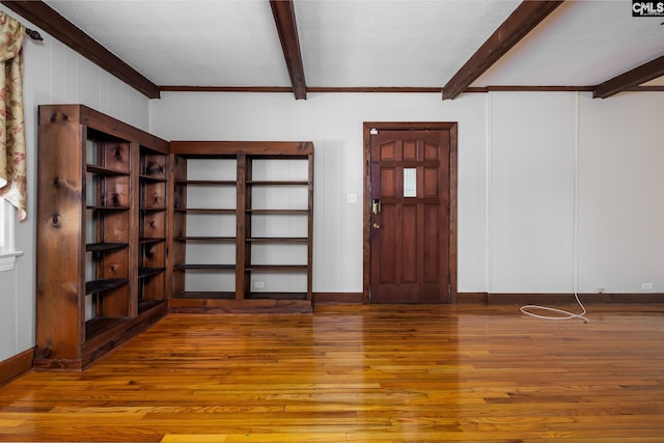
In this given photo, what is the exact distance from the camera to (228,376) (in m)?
2.41

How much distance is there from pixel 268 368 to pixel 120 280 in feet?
5.45

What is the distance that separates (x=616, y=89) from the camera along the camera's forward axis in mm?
4066

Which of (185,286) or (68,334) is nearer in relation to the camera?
(68,334)

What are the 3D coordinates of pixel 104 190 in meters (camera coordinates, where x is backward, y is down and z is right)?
(-3.39, -0.29, -2.14)

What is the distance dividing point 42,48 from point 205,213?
2131mm

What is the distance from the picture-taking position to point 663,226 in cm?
441

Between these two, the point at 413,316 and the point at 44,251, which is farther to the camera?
the point at 413,316

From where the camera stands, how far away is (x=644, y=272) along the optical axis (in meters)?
4.40

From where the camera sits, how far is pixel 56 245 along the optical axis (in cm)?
257

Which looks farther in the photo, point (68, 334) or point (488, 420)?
point (68, 334)

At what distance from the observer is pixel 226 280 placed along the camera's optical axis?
441 cm

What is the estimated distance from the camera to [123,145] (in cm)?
331

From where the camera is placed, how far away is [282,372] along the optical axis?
2.46m

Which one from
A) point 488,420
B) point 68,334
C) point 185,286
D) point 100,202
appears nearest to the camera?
point 488,420

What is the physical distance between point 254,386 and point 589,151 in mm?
4614

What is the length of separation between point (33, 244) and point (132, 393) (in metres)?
1.33

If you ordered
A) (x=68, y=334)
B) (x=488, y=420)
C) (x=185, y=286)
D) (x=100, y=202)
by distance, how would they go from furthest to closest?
(x=185, y=286) → (x=100, y=202) → (x=68, y=334) → (x=488, y=420)

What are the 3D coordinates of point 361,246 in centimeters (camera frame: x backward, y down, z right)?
(-444, 31, 36)

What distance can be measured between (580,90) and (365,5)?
3279 mm

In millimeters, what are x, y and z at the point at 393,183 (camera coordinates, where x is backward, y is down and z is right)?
(-4445, -473, 760)

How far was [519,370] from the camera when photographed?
98.3 inches

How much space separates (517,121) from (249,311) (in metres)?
3.88
